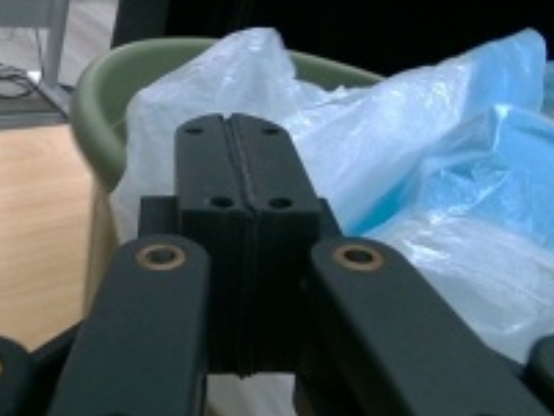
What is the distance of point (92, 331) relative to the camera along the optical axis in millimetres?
61

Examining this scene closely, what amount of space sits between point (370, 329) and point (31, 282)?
0.372 metres

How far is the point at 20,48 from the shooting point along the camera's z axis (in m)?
2.398

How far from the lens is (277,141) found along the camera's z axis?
11.7 centimetres

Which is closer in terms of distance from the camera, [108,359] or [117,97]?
[108,359]

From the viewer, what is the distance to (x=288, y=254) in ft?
0.297

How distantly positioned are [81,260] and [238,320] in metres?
0.366

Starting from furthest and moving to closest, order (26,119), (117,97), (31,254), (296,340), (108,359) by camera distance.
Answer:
1. (26,119)
2. (31,254)
3. (117,97)
4. (296,340)
5. (108,359)

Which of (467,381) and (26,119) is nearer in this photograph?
(467,381)

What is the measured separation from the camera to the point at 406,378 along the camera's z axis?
0.060 m

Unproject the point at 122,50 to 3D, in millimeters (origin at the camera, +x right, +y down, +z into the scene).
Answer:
(-63, -65, 237)

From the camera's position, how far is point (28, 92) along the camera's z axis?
2.086 metres

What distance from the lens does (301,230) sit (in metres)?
0.090

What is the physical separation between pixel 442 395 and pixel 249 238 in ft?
0.126

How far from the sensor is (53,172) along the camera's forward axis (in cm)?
52.1

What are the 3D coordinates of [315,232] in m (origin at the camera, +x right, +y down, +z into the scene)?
(0.005, 0.004, 0.090)

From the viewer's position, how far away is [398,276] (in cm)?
7.7

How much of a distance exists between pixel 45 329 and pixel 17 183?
175mm

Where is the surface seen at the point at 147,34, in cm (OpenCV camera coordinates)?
(-44.1, -59.2, 197.6)

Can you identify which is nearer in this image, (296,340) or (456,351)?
(456,351)

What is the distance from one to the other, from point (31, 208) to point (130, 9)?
70.38 inches

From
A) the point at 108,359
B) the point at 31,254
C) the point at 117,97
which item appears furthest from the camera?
the point at 31,254

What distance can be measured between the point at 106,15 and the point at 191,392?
3.506 metres
